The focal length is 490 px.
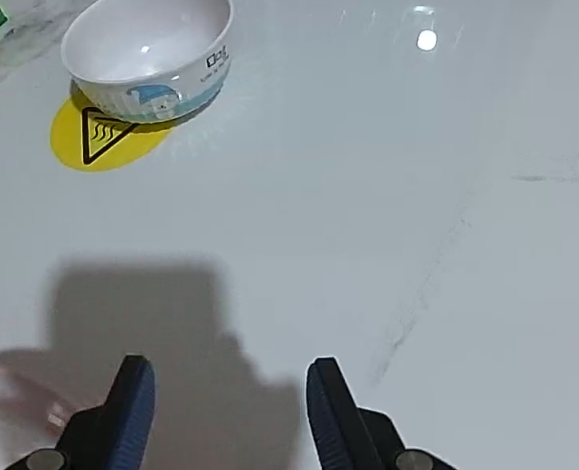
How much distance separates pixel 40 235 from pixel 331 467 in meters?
0.252

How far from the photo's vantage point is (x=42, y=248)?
273mm

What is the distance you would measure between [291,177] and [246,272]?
6.6cm

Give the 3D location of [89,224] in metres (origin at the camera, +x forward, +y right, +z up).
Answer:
(0.280, -0.121, 0.006)

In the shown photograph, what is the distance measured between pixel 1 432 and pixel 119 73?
0.862 feet

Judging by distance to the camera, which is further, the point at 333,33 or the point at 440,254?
the point at 333,33

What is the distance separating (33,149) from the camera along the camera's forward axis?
315 millimetres

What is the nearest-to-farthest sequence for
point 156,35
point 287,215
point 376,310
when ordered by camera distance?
point 376,310, point 287,215, point 156,35

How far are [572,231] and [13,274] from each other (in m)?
0.342

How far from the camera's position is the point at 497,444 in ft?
0.686

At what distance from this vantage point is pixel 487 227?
10.56 inches

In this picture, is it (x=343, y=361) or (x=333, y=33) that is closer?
(x=343, y=361)

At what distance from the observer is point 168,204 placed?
28.4 centimetres

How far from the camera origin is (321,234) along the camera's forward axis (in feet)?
0.886

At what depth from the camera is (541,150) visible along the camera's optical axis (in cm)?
29.5

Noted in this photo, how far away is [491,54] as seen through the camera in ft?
1.123

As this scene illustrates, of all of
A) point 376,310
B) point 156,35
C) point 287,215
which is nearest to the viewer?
point 376,310

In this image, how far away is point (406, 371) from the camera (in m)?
0.230

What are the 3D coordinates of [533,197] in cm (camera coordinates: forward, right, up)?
(27.7, 15.2, 2.3)

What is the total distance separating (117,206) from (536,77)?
0.316 m

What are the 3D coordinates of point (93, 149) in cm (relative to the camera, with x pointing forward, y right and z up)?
(31.0, -13.1, 5.8)

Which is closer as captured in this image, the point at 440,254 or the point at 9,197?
the point at 440,254

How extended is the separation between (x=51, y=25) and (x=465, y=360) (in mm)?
439
